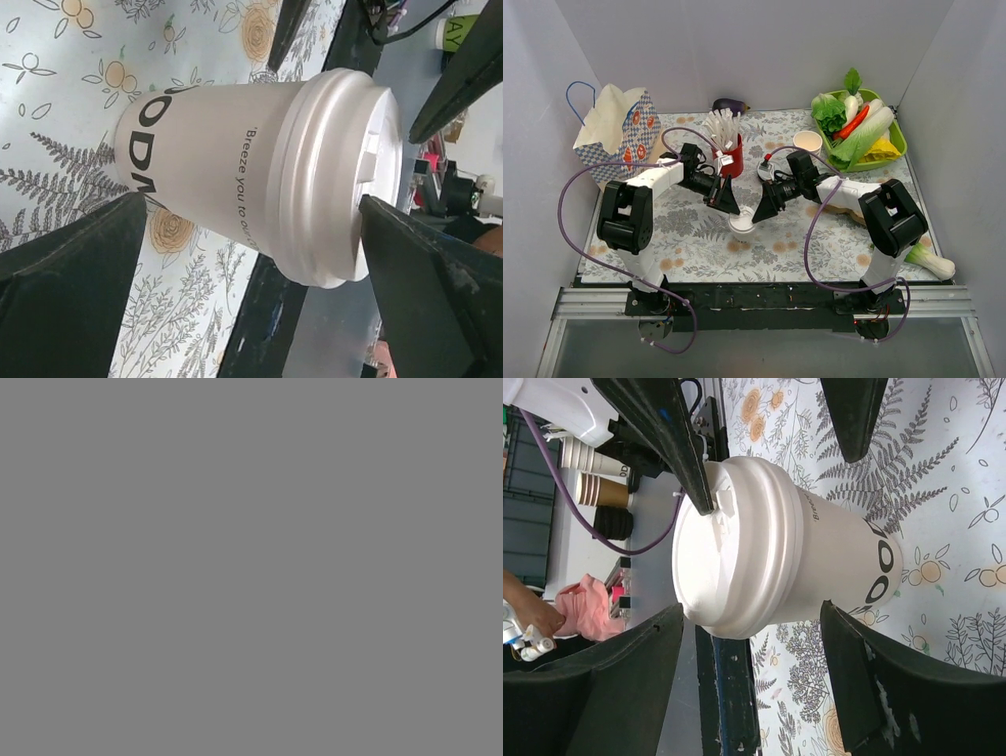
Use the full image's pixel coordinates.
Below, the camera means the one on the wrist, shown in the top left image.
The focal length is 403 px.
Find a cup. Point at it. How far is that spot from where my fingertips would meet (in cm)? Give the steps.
Where the fingertips would meet: pixel (252, 204), depth: about 14.9 cm
Cup: pixel (213, 162), depth: about 15.8 cm
Ahead = object depth - fingertip depth = 15.8 - 14.9 = 0.9 cm
Right of the fingertips: about -1.5 cm
Down from the fingertips: about -1.5 cm
Total distance = sqrt(ahead^2 + right^2 + down^2) = sqrt(0.9^2 + (-1.5)^2 + (-1.5)^2) = 2.3 cm
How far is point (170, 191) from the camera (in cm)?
18.1
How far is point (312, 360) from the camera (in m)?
0.499
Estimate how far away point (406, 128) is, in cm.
71.5
